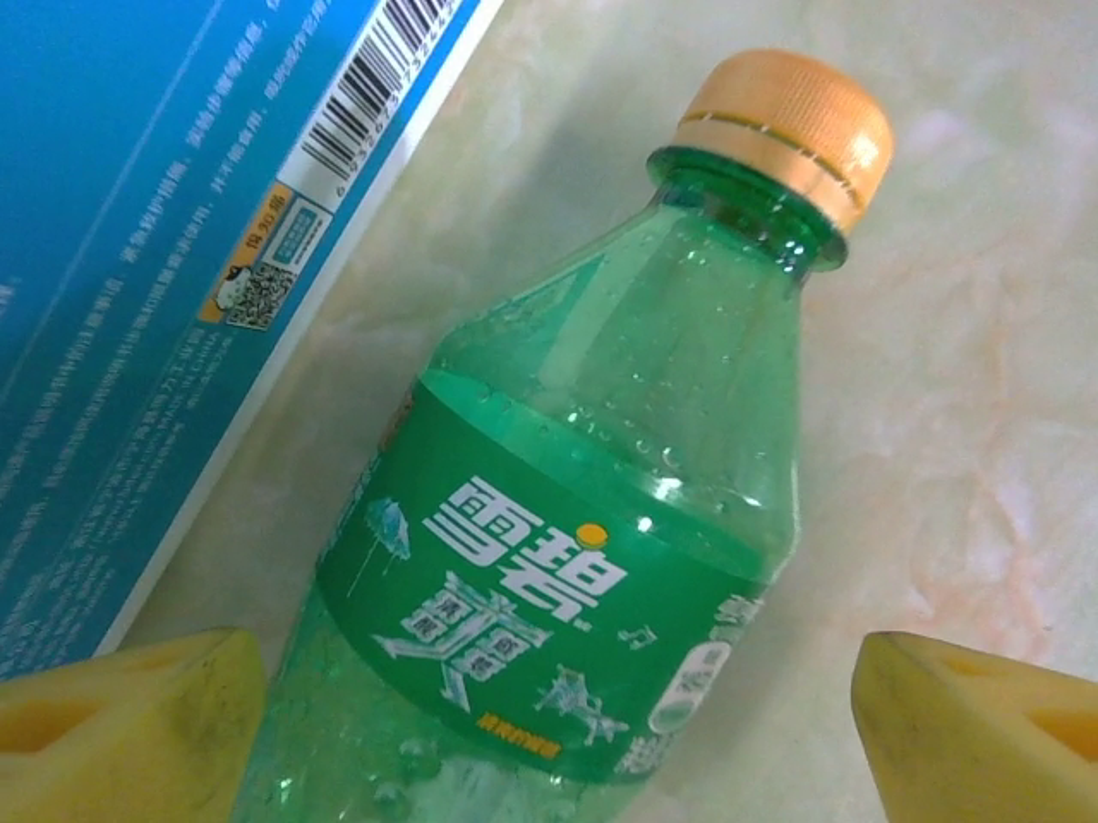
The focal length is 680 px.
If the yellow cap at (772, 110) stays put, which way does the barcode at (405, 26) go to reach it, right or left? right
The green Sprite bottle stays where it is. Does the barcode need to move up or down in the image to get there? down
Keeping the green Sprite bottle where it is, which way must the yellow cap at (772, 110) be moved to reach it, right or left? left
